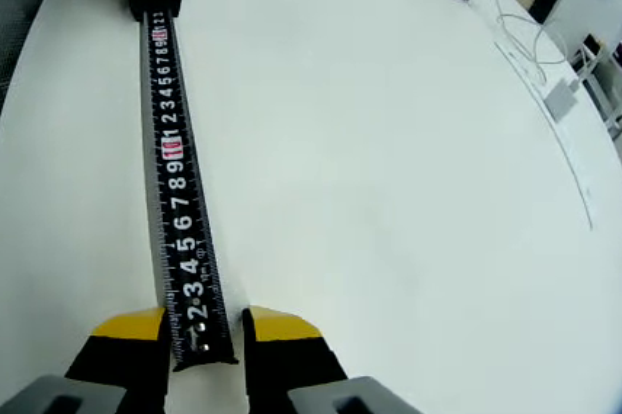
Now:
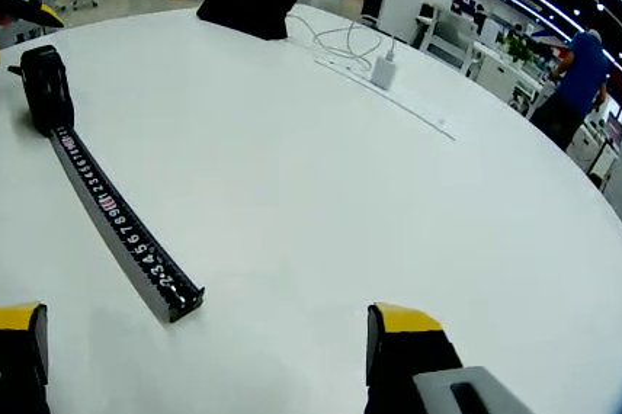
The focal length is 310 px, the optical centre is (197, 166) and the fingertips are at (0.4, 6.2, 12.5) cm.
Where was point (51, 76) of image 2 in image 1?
out of view
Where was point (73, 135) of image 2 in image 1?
[169, 28]
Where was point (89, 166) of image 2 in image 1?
[172, 79]
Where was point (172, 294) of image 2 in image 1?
[192, 338]
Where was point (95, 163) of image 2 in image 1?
[180, 77]
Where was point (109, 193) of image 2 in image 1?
[181, 132]
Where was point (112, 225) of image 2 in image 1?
[161, 186]
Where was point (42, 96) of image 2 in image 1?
out of view
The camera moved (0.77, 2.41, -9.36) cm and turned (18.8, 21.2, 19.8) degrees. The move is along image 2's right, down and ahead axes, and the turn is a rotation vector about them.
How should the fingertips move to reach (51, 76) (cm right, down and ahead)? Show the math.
In image 1: out of view, so can't triangulate
Estimated depth ~ 28.4 cm
Right of the camera ~ -15.0 cm
Down from the camera ~ -9.3 cm
From the fingertips = (right, down, depth) - fingertips = (-15.0, -9.3, 28.4) - (0.4, 6.2, 12.5) = (-15.4, -15.5, 15.9) cm
Between the fingers? no
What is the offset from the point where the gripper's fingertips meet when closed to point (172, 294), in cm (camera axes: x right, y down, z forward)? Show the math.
In image 1: (192, 338)
Lens distortion: large, but it mostly cancels out here
With the camera's turn undone = (192, 338) rotated by (-18.8, -21.2, -19.8) degrees = (157, 531)
Disparity in y = 531 - 294 = 237 px
Pixels from centre = 531 - 166 = 365 px
Depth = (focal length * move down - pixels from centre * move ahead) / disparity = (310 * 2.41 - 365 * (-9.36)) / 237 = (747.1 - (-3416.4)) / 237 = 4163.5 / 237 = 17.6 cm
Right of the camera ~ -1.5 cm
Down from the camera ~ 7.8 cm
From the fingertips = (right, down, depth) - fingertips = (-1.5, 7.8, 17.6) - (0.4, 6.2, 12.5) = (-1.9, 1.6, 5.1) cm
Between the fingers? no
